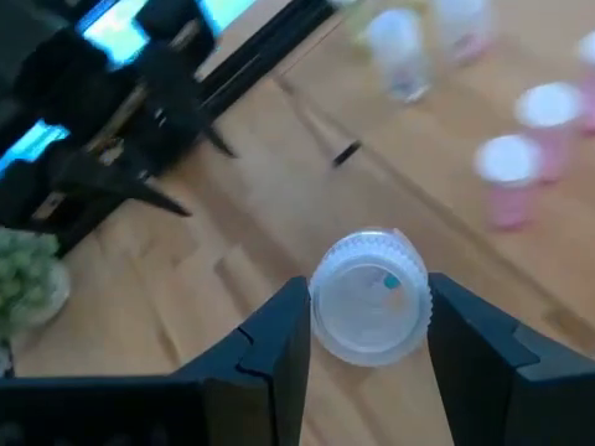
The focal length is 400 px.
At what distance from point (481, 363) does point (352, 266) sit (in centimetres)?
4.0

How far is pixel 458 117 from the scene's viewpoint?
283mm

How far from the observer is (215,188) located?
22.70 inches

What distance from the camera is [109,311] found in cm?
55.9

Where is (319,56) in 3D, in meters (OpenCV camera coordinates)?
(0.021, -0.156, 0.374)

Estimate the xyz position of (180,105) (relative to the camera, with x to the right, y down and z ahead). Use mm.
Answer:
(-82, -82, 289)

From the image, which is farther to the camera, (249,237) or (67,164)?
(249,237)

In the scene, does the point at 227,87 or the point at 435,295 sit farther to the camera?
the point at 227,87

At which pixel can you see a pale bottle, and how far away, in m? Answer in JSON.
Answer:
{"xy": [370, 295], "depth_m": 0.101}

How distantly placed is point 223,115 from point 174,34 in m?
0.370

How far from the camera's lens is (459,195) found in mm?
253

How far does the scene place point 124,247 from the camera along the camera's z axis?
0.605 meters

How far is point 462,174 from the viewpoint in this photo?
0.849ft

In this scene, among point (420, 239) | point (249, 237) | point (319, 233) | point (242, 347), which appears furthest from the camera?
point (249, 237)

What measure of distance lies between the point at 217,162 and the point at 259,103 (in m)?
0.113

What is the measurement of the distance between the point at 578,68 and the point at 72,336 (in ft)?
2.107

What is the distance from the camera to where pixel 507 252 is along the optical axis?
0.224 m

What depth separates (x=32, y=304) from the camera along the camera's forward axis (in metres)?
0.523
